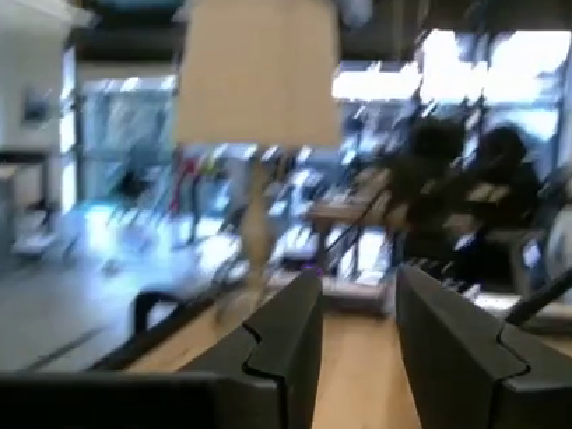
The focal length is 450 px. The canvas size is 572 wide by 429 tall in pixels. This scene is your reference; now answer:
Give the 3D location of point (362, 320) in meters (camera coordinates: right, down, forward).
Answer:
(0.128, 0.175, 0.741)

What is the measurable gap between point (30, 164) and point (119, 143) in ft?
4.77

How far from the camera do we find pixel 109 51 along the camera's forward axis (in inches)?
187.73

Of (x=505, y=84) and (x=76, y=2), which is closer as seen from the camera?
(x=505, y=84)

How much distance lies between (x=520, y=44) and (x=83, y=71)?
14.152 ft

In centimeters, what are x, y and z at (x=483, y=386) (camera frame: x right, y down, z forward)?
(2.7, 2.4, 6.0)

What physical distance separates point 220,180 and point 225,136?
411.5 cm

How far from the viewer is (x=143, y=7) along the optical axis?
464.9 cm

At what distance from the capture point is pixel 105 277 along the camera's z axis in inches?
138.96

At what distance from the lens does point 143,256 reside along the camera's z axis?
4.12m

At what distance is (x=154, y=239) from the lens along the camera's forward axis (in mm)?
4575

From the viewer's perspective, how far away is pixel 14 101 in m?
3.92

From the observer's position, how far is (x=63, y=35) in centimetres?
444.7

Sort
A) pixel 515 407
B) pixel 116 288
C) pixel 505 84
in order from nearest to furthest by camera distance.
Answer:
pixel 515 407, pixel 116 288, pixel 505 84

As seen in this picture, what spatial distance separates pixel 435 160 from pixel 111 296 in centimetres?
295.7

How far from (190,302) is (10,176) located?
3263 mm

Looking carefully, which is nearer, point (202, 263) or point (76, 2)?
point (202, 263)

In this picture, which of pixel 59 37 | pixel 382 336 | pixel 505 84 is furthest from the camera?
pixel 59 37

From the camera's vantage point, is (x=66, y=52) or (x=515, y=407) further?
(x=66, y=52)

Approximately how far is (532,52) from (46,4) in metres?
4.41

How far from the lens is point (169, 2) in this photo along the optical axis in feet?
15.06

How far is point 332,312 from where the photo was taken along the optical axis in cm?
77.4

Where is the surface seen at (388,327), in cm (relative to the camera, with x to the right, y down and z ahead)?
(16.4, 18.2, 71.6)
